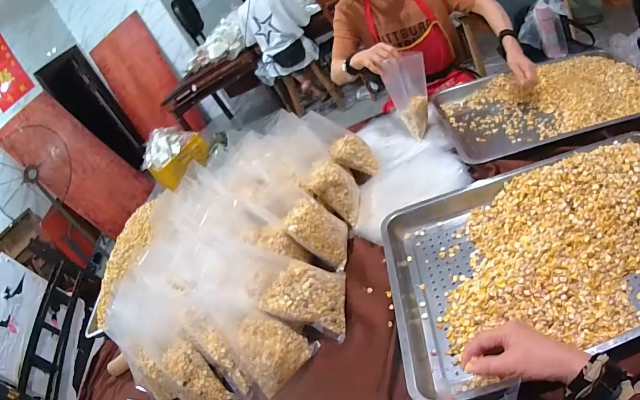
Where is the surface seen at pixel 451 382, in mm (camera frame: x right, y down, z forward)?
(179, 252, 467)

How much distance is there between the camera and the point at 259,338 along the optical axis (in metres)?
0.606

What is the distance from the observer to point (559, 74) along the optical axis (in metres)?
0.883

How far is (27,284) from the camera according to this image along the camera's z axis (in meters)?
2.414

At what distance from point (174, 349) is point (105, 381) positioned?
0.439m

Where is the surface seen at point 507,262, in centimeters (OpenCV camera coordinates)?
(29.3, 9.5, 54.5)

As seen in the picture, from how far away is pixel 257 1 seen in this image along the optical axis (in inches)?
105.31

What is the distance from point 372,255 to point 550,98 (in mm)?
619

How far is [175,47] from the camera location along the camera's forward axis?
485.6 cm

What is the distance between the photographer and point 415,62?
89.8 centimetres

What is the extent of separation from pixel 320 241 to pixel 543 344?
1.545ft

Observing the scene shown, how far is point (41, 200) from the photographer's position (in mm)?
3184

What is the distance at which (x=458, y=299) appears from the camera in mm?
561

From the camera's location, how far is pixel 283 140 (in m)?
0.857

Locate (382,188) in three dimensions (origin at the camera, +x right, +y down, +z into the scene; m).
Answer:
(0.141, -0.028, 0.868)
